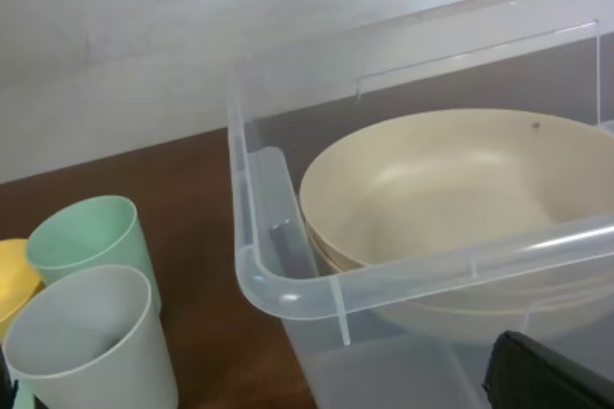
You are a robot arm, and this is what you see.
(1) Should the gripper move to the right or to the left in order to pull away from the green cup?
Solution: right
(2) To get to the green cup, must the container at (x=603, y=47) move right or left in the picture?
Solution: left
